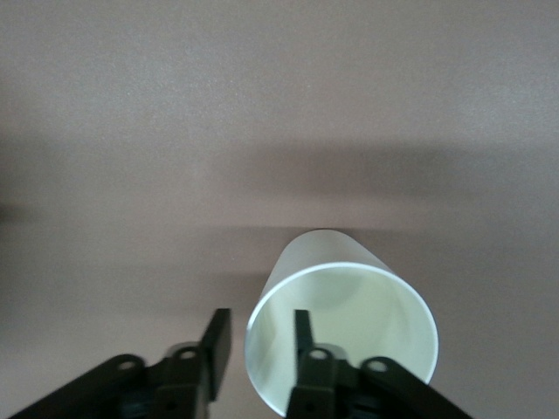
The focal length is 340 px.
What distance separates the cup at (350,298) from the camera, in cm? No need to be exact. The camera is 21 cm from the cup at (350,298).
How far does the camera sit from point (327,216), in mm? Somewhere near 205 mm.
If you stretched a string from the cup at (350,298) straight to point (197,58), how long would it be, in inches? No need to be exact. The distance is about 7 in.
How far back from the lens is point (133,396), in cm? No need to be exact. I'd say 11 cm.
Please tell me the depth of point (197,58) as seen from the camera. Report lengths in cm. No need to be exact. Maybe 19 cm.
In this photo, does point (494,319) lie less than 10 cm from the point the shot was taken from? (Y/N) N.
